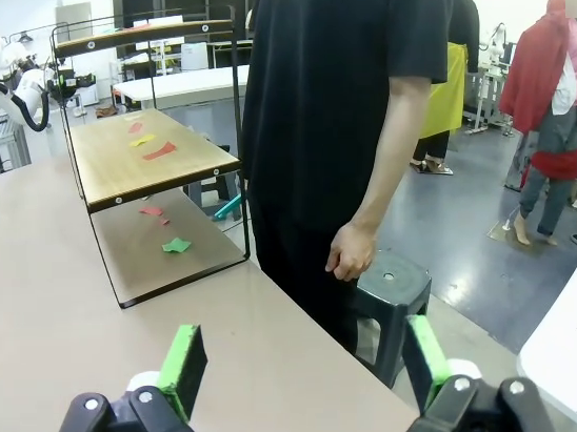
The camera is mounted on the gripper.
Operator: State how much farther from the camera pixel (x=444, y=107) is than pixel (x=156, y=347). Give it in feet.
Robot: 7.8
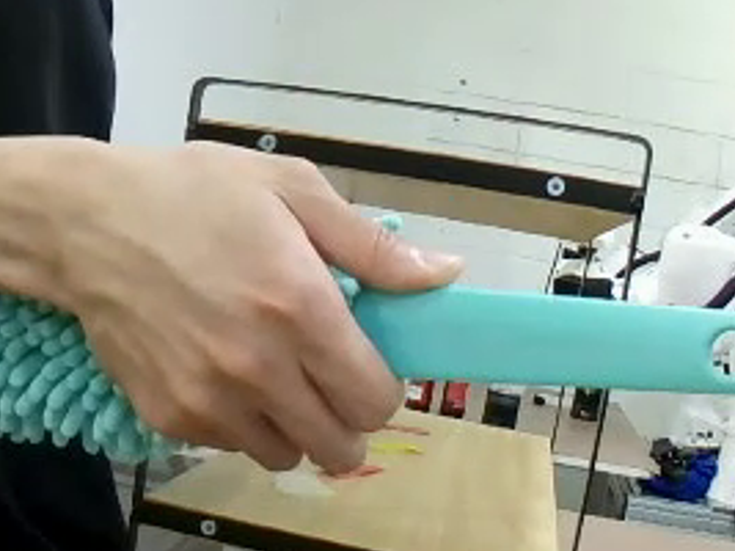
Operator: State how much farther from the camera pixel (x=364, y=6) is than the shelf located at (x=414, y=508). Give it in feet.
Robot: 11.7
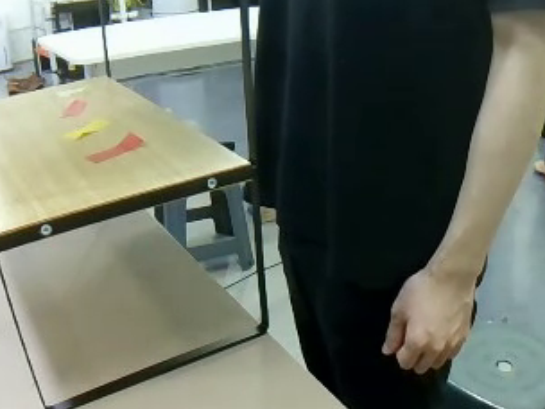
Operator: State how much farther from the camera the dark stool located at (x=506, y=368) is than pixel (x=363, y=74). Give it in feet.
Robot: 1.8
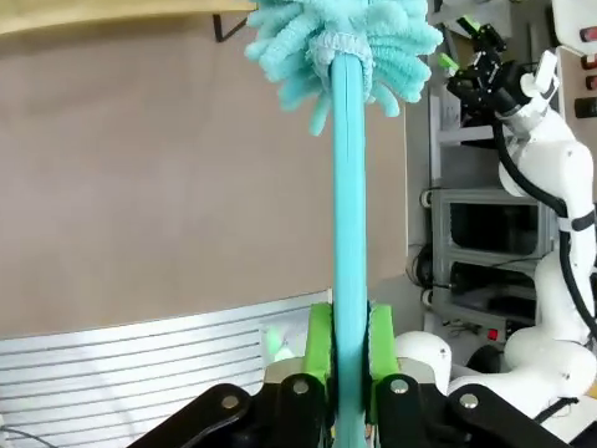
Operator: State how much farther from the camera pixel (x=540, y=11) is than pixel (x=550, y=314). Give it in feet.
Robot: 6.8
